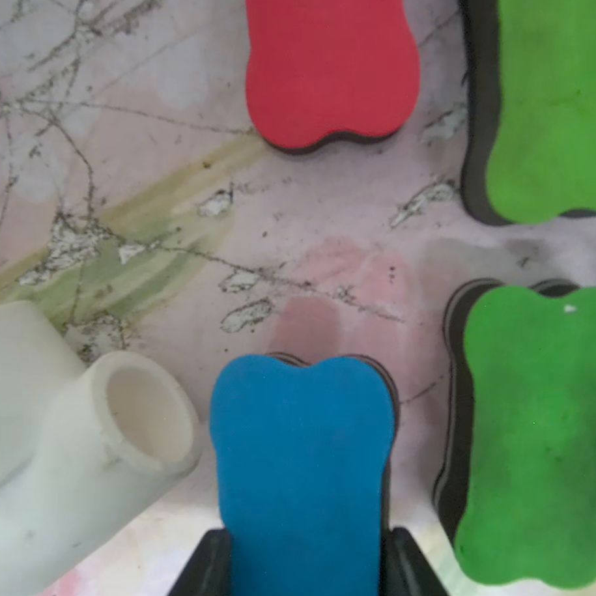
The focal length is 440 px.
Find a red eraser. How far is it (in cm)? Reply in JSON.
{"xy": [333, 51], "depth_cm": 9.3}
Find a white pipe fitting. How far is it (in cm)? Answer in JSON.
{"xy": [60, 444], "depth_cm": 9.3}
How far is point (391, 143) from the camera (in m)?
0.11
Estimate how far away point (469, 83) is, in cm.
10.8
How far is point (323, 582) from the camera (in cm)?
8.6
